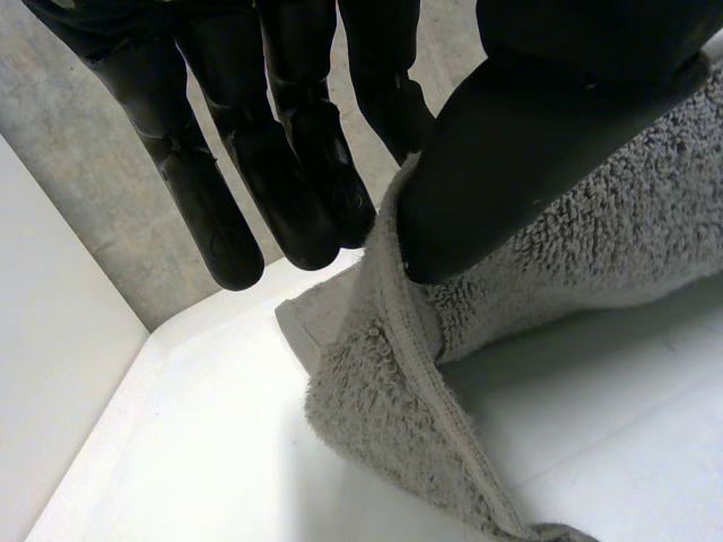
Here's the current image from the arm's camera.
The camera sees point <546, 347> at a depth of 229 mm.
The depth of point <325, 484> is 218 mm.
Looking through the camera, point <60, 215> is about 601 mm away.
Along the camera's viewing axis, point <282, 523> is 210 mm out.
Between point <442, 93> and point <96, 445>, the one more in the foreground is point <96, 445>.
